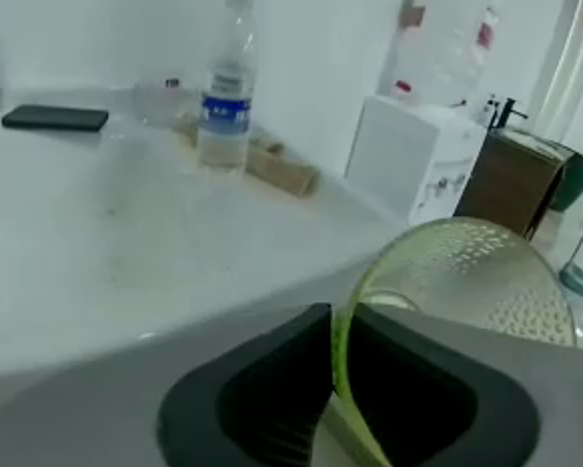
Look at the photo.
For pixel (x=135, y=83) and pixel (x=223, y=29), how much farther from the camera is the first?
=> 8.3 inches
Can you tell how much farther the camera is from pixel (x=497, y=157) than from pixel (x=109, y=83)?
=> 29.7 inches
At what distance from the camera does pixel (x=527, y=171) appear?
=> 44.7 inches
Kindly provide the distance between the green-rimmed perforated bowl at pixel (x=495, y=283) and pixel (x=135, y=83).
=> 24.3 inches
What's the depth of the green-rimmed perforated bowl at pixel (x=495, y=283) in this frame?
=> 5.0 inches
